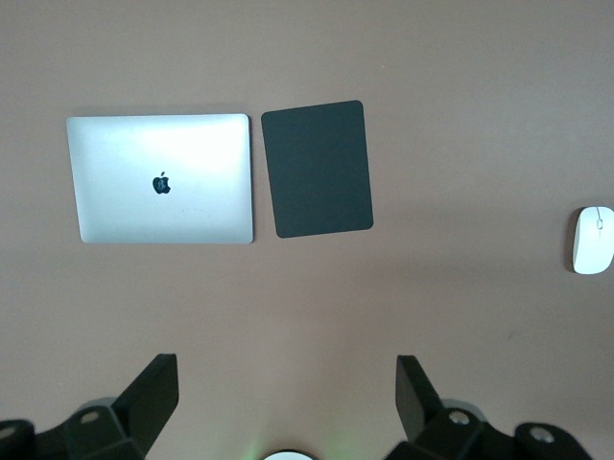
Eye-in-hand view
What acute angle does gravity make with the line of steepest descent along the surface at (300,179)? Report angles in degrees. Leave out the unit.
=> 89
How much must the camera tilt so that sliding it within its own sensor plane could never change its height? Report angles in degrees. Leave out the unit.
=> 11
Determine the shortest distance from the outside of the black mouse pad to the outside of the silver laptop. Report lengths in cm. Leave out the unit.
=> 2.1
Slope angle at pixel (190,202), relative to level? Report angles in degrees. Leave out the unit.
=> 2
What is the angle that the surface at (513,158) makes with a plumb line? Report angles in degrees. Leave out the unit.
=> 90
